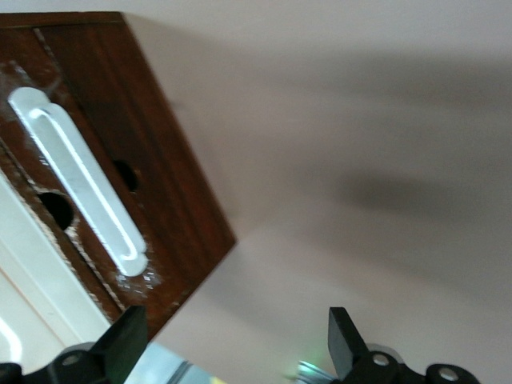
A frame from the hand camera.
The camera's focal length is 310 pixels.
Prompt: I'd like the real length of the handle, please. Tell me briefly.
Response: Somewhere around 211 mm.

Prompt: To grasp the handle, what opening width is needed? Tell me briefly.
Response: roughly 36 mm

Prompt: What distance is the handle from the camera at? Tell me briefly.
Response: About 281 mm from the camera.

